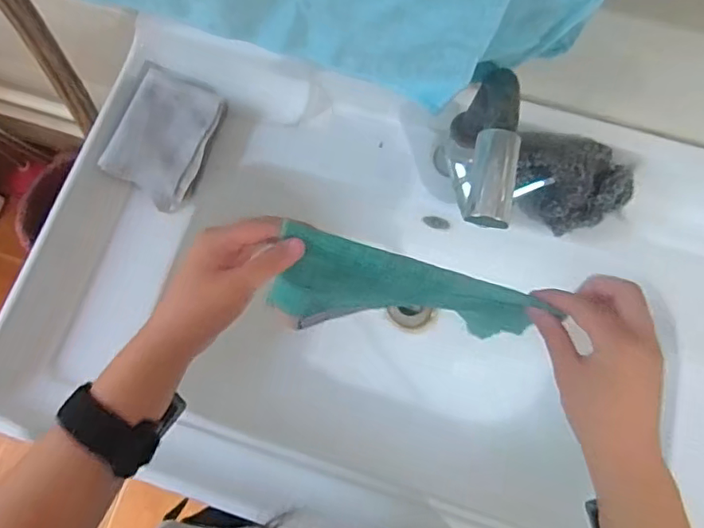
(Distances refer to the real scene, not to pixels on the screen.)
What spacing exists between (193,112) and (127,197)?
0.395 feet

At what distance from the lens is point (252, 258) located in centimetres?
38.0

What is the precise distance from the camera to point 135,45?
0.607 meters

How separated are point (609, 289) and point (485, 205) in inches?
4.35

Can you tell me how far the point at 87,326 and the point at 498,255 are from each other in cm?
45.7

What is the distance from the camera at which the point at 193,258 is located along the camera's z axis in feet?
1.214

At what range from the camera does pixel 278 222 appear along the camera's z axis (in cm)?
39.5

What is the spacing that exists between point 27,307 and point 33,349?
0.043 metres

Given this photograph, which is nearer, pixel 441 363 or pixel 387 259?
pixel 387 259

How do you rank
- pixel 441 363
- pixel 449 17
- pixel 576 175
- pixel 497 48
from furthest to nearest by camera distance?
pixel 441 363, pixel 576 175, pixel 497 48, pixel 449 17

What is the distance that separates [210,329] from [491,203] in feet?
0.675

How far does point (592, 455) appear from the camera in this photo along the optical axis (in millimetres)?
374

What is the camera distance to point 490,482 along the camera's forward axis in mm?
611

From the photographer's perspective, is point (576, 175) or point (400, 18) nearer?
point (400, 18)

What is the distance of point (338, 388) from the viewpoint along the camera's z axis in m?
0.662

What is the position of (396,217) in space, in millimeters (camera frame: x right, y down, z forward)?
(54, -59, 660)

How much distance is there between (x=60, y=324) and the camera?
571 millimetres

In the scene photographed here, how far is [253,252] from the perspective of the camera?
15.04 inches

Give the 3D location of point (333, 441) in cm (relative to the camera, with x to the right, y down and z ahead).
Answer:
(-2.2, 19.5, 64.5)

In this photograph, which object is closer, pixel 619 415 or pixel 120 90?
pixel 619 415

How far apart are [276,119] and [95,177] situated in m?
0.215

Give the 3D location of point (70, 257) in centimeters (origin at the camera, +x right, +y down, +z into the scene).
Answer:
(-29.8, -0.8, 57.3)

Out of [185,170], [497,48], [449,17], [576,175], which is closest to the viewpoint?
[449,17]
